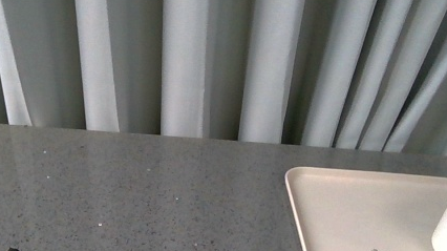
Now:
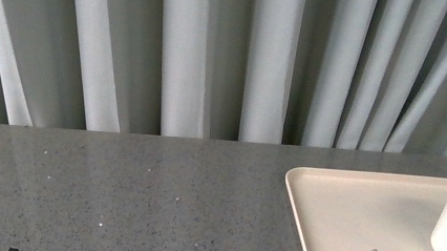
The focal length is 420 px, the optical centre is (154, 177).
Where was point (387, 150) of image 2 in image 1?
[387, 150]
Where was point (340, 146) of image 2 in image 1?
[340, 146]
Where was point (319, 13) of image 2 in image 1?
[319, 12]
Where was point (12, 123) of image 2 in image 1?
[11, 123]
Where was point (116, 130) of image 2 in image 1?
[116, 130]
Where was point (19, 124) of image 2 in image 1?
[18, 124]
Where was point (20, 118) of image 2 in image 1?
[19, 117]
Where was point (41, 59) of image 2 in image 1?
[40, 58]
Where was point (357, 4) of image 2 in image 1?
[357, 4]
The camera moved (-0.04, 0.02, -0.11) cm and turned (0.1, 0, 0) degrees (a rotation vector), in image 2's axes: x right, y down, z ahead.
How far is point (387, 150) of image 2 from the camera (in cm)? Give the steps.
In image 1: (387, 150)
Lens distortion: small
Without the rotation = (387, 150) rotated by (-0.1, 0, 0) degrees = (387, 151)
Shift in y = 151 - 150 = 1 px, too small to triangulate
Estimated depth ≈ 67.7 cm
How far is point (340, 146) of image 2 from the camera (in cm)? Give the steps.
In image 1: (340, 146)
Lens distortion: small
Without the rotation = (340, 146) rotated by (-0.1, 0, 0) degrees = (340, 147)
Shift in y = 147 - 146 = 1 px, too small to triangulate
Estimated depth ≈ 68.5 cm
